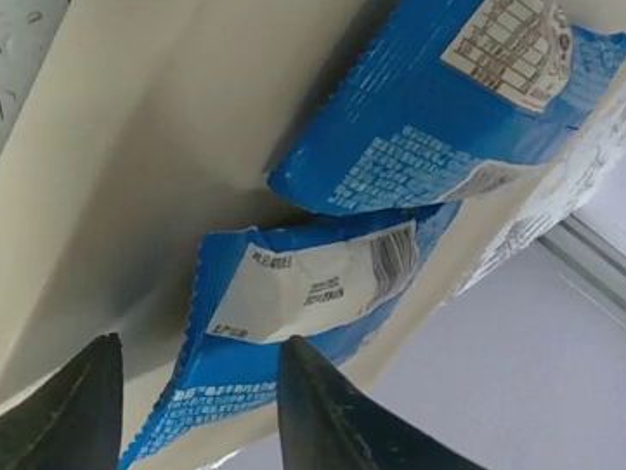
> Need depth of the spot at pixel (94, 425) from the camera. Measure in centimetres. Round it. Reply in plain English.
It's roughly 10 centimeters from the lens.
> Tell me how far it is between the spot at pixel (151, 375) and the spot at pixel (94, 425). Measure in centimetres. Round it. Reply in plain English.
Close to 7 centimeters.
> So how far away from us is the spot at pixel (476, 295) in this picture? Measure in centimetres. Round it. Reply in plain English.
Estimated at 60 centimeters.
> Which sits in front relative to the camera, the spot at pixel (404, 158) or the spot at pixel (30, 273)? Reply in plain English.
The spot at pixel (30, 273) is nearer the lens.
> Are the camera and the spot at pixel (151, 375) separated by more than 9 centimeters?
Yes
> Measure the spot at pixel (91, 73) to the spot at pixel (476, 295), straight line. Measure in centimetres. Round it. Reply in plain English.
My estimate is 51 centimeters.
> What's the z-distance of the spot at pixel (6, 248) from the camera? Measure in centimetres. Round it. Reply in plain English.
Maybe 13 centimeters.
